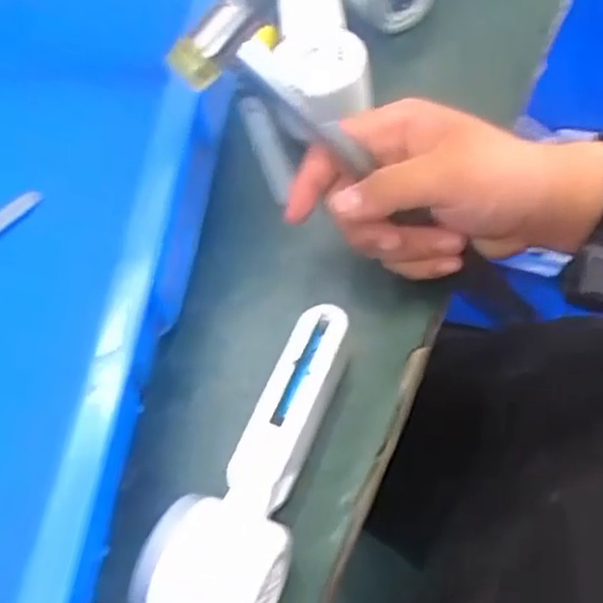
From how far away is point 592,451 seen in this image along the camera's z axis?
407 mm

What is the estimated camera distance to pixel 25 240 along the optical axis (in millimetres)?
464

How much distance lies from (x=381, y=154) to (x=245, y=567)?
0.217 meters

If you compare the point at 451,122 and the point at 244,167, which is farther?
the point at 244,167

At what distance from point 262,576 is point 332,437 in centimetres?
9.5

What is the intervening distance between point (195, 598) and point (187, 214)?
22.5 centimetres

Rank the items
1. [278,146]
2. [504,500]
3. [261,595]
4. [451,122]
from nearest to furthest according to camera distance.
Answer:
[261,595], [451,122], [504,500], [278,146]

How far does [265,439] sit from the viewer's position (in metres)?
0.350

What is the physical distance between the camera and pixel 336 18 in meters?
0.478

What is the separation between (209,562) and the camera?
0.331 metres

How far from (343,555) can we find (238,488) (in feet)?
0.237

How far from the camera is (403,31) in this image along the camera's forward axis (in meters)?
0.515

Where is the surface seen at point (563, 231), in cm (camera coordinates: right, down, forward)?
(14.4, -3.9, 39.7)

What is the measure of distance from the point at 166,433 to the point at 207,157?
174mm

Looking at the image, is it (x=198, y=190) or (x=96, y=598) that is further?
(x=198, y=190)

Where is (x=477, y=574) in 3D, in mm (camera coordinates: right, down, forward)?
(98, 152, 405)

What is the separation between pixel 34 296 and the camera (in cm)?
45.5

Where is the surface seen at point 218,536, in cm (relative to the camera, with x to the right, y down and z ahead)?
(-3.8, 10.8, 33.6)

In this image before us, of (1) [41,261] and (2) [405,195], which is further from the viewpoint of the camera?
(1) [41,261]

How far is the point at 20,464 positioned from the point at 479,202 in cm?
28.7

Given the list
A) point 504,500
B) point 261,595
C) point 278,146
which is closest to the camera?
point 261,595

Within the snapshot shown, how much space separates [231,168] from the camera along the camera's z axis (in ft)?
1.522

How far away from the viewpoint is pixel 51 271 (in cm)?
45.9
